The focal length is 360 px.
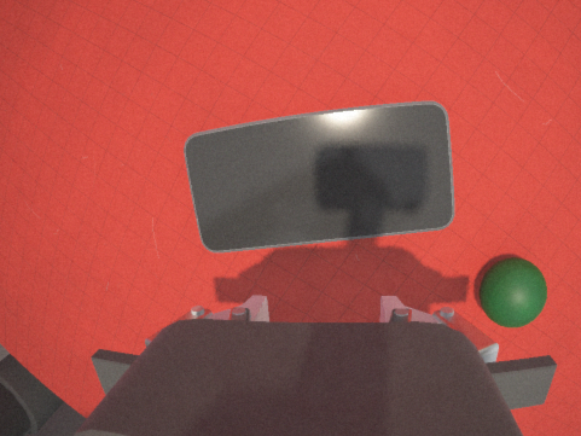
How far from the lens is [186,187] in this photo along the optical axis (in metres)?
0.205

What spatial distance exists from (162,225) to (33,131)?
0.133 meters

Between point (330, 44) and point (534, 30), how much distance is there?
0.117 metres

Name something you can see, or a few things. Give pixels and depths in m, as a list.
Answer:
- ball (512, 292): 0.151 m
- phone (323, 176): 0.182 m

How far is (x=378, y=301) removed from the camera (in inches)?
7.96

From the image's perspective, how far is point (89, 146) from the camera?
0.690 feet

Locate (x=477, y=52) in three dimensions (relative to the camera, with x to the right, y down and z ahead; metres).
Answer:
(0.097, -0.091, 0.159)

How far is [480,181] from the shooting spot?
0.577 feet

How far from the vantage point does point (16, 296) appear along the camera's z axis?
0.260m

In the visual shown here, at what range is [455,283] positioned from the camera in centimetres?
19.2

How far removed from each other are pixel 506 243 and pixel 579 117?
0.295ft

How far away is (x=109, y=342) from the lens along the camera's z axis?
24.7cm

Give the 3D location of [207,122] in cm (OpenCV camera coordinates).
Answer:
(-4.7, -5.3, 19.4)

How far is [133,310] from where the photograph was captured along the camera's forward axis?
234 mm
